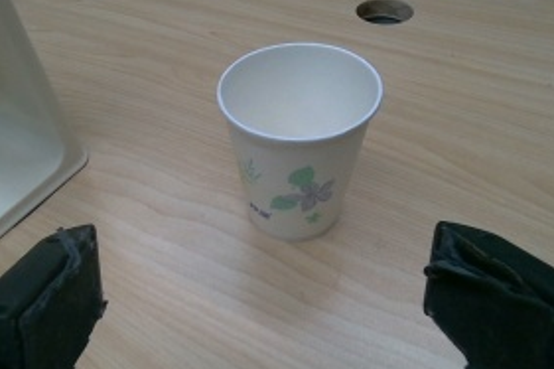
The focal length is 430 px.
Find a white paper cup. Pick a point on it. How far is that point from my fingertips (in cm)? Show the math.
Where the fingertips would meet: at (259, 239), depth ≈ 11.2 cm
White paper cup: at (300, 91), depth ≈ 21.4 cm
Forward = object depth − fingertip depth = 21.4 − 11.2 = 10.2 cm
Right of the fingertips ≈ 2.8 cm
Down from the fingertips ≈ -6.8 cm
Straight-line distance = √(forward² + right² + down²) = √(10.2² + 2.8² + (-6.8)²) = 12.6 cm
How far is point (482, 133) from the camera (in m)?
0.271
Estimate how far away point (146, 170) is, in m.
0.273
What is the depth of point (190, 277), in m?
0.223
